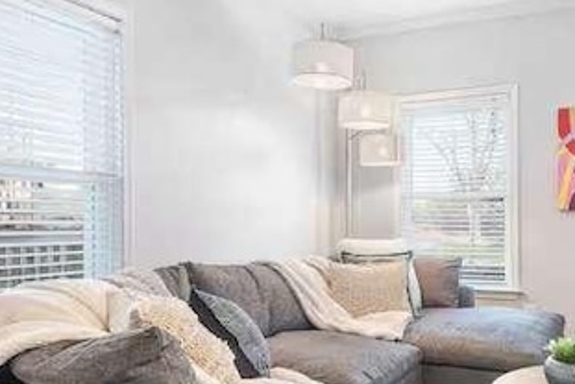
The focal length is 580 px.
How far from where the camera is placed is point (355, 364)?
2305mm

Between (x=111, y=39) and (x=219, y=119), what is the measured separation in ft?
2.70

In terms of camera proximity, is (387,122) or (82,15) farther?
(387,122)

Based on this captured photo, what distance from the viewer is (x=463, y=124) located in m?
4.33

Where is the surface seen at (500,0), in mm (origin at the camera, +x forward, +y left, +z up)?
(4070, -1518, 1353)

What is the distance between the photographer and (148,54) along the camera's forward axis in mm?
3156

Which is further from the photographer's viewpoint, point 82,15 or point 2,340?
point 82,15

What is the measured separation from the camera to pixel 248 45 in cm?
393

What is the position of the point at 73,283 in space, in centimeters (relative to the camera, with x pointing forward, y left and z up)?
(206, 71, -32)

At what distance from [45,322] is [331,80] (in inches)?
83.4

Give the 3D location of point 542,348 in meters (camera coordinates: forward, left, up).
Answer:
(2.67, -1.27, -0.77)

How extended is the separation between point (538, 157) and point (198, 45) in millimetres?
2402

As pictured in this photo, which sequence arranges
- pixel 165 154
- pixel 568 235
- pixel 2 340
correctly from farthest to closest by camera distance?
pixel 568 235
pixel 165 154
pixel 2 340

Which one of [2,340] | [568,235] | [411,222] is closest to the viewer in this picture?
[2,340]

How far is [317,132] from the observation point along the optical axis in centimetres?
466

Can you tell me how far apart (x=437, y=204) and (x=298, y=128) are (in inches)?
47.6

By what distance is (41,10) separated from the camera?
2670mm

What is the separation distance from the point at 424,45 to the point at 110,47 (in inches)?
96.5

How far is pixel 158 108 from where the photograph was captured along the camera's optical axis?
3191 mm

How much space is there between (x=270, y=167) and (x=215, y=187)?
0.63m

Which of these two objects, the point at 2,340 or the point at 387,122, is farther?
the point at 387,122

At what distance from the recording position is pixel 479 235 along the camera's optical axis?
4.20 meters

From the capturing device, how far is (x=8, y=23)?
2.55 meters
